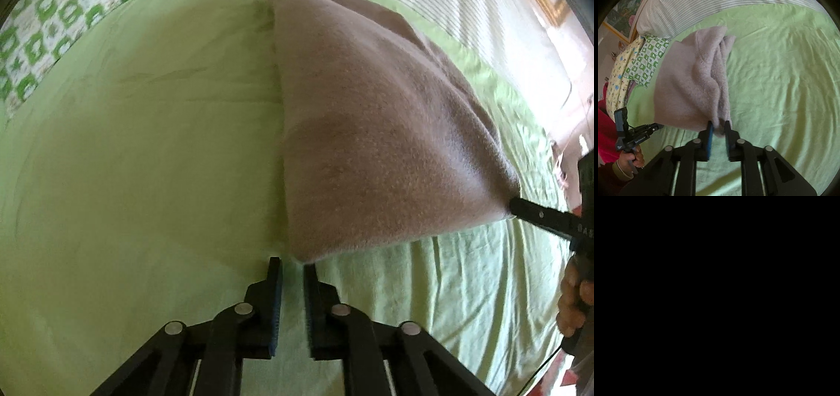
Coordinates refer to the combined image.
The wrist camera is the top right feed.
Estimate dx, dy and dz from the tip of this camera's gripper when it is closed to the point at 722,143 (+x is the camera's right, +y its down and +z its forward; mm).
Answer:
(6, 37, 17)

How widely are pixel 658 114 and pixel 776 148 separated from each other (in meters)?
0.24

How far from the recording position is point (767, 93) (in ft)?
0.46

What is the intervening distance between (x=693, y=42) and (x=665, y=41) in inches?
16.68

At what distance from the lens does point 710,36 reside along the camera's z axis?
16.8 centimetres

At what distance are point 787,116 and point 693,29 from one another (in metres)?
0.44

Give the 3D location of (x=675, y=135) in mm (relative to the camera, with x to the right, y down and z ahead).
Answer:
(-107, 86, 204)

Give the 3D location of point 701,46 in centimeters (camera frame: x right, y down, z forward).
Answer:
(-3.4, -11.1, 16.7)

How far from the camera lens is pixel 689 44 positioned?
19.4 centimetres

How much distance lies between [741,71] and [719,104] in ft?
0.28

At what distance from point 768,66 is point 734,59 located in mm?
74

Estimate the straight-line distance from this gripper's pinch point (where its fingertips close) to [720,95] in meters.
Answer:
0.04

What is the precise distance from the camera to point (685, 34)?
0.34m

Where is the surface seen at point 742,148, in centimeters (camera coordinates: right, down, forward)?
(2.1, 4.0, 7.0)

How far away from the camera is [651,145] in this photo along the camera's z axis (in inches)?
10.01

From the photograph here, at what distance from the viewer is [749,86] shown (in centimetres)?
15.6

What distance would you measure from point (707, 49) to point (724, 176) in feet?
0.75

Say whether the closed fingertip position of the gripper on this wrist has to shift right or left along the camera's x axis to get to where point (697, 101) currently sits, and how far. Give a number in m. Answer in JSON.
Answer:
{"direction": "left", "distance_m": 0.032}

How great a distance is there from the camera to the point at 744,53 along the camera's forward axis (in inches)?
7.12

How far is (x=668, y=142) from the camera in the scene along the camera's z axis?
0.21 metres

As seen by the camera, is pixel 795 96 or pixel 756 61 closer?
pixel 795 96

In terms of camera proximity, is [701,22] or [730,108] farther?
[701,22]

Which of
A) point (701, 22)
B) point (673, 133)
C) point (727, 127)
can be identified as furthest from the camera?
point (701, 22)

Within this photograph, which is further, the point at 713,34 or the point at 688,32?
the point at 688,32

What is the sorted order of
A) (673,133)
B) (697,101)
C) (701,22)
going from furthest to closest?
1. (701,22)
2. (673,133)
3. (697,101)

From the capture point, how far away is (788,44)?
0.14m

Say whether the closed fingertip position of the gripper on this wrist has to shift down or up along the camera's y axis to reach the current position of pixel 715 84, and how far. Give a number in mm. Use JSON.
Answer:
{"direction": "up", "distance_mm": 60}
